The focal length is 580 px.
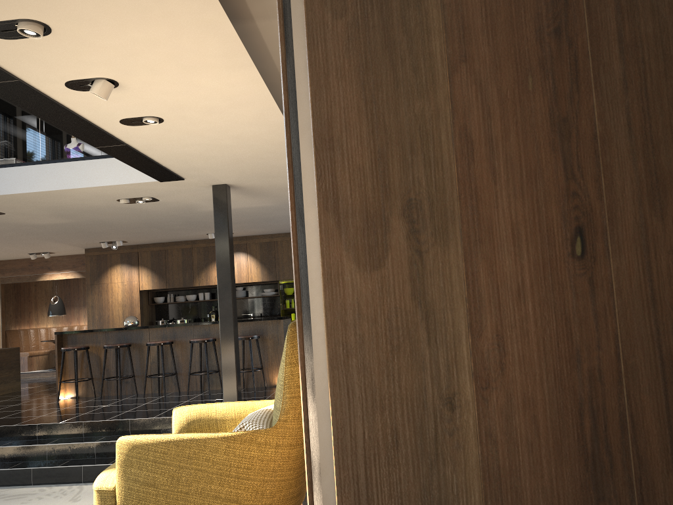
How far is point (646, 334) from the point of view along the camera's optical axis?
3.89 ft

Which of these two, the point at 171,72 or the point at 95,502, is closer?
the point at 95,502

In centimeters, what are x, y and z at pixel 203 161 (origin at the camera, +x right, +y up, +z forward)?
(-135, 100, 591)

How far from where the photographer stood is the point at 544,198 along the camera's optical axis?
1224 mm

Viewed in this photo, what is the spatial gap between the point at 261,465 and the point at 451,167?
1.56 metres

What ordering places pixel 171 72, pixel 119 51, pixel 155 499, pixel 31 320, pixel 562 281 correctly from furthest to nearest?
pixel 31 320 → pixel 171 72 → pixel 119 51 → pixel 155 499 → pixel 562 281

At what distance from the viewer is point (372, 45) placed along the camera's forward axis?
1279 millimetres

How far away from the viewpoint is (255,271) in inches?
467

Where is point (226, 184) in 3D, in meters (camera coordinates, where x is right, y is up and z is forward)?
(-1.32, 0.91, 7.01)

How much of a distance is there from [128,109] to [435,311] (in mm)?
3749

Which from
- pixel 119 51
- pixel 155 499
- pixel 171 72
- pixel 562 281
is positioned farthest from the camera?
pixel 171 72

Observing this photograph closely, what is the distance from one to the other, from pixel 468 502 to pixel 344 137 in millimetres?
808

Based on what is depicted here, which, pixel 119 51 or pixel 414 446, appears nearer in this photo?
pixel 414 446

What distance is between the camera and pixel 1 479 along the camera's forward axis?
6262 millimetres

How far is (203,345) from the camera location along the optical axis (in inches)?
351

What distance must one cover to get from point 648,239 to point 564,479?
1.70 feet

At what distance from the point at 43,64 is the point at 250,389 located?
601 cm

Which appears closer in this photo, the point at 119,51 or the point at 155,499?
the point at 155,499

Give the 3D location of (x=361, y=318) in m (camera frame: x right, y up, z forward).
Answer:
(0.05, -0.12, 1.24)

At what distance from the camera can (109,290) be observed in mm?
12114

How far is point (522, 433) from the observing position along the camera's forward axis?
3.92ft

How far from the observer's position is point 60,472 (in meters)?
6.21

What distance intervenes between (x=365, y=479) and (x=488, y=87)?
87cm
